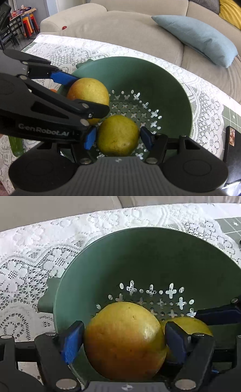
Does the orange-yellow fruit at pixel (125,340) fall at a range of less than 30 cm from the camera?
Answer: Yes.
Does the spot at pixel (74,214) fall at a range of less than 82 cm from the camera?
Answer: Yes.
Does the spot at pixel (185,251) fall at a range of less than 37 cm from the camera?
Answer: Yes.
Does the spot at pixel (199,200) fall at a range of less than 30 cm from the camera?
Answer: No.
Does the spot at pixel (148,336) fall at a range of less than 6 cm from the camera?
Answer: No.
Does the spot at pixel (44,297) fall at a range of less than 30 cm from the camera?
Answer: Yes.
